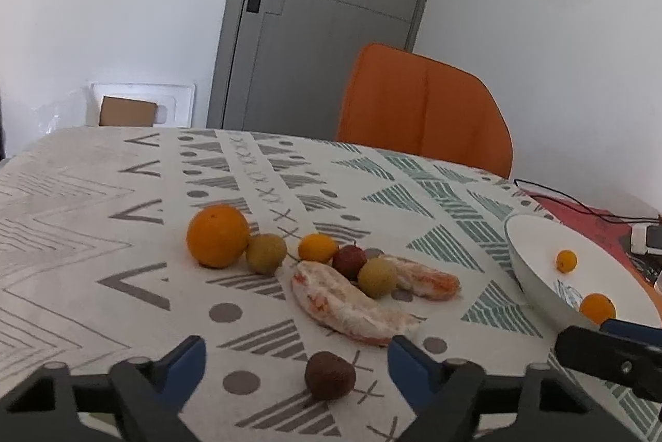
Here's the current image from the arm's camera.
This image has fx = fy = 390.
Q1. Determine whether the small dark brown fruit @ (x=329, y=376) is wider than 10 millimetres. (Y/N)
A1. Y.

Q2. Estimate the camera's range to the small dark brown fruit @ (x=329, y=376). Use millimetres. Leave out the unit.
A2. 176

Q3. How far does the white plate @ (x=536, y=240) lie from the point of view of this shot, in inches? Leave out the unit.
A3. 14.0

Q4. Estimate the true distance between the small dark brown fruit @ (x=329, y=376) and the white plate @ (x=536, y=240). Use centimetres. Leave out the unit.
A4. 30.7

